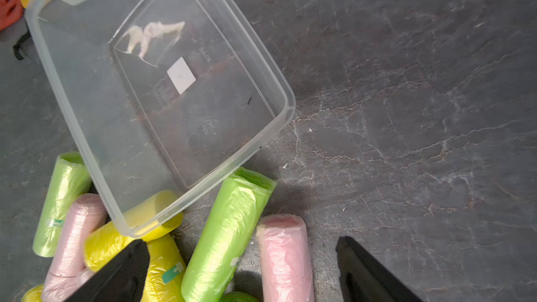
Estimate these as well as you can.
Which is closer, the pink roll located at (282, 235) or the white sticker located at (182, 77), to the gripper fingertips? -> the pink roll
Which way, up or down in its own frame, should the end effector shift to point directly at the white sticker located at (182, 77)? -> up
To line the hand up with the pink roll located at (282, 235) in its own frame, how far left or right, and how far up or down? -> right: 3.8 cm; down: 7.5 cm
